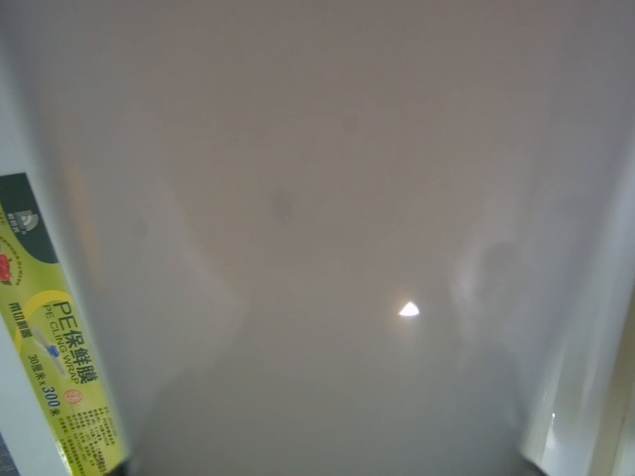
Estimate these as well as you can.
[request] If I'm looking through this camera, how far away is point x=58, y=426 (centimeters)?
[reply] 14.3 centimetres
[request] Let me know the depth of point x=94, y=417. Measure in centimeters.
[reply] 14.8 centimetres
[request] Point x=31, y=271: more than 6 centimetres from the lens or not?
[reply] Yep
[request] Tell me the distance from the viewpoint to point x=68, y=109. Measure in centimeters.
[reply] 13.9 centimetres
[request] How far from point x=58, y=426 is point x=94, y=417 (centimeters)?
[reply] 1.5 centimetres
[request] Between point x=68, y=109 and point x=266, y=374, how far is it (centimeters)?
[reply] 18.4 centimetres
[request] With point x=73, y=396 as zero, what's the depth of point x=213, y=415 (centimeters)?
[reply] 4.9 centimetres
